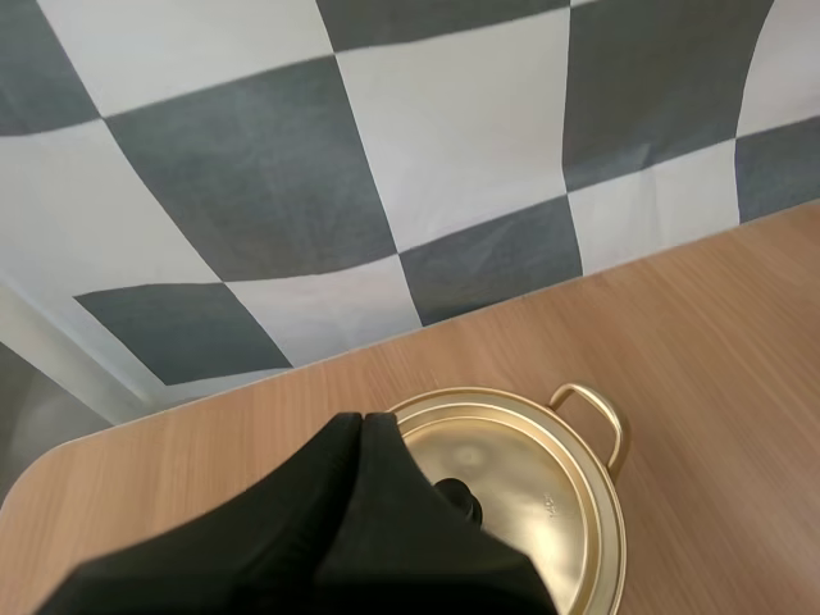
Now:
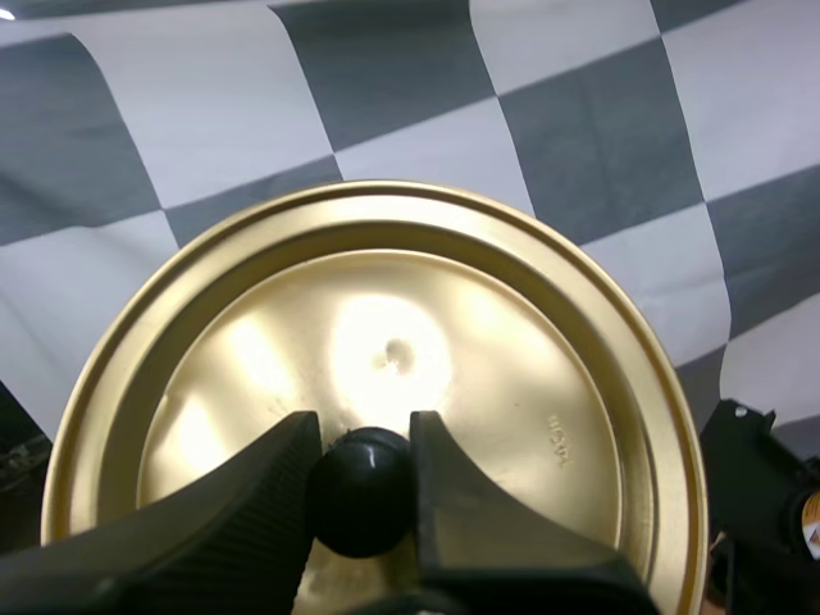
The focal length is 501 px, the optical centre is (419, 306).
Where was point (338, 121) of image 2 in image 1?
out of view
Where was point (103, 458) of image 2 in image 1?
out of view
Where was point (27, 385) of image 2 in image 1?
out of view
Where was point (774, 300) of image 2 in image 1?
out of view
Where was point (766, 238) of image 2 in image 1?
out of view
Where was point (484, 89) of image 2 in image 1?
out of view
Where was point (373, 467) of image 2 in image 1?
moved
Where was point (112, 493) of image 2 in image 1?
out of view
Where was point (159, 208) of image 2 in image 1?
out of view
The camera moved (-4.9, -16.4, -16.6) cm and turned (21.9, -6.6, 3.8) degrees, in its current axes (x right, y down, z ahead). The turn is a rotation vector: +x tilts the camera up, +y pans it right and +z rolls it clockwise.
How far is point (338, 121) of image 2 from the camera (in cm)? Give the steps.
In image 1: out of view, so can't triangulate
Depth ≈ 44.1 cm
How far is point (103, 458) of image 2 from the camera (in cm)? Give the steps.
In image 1: out of view, so can't triangulate
Depth ≈ 13.1 cm
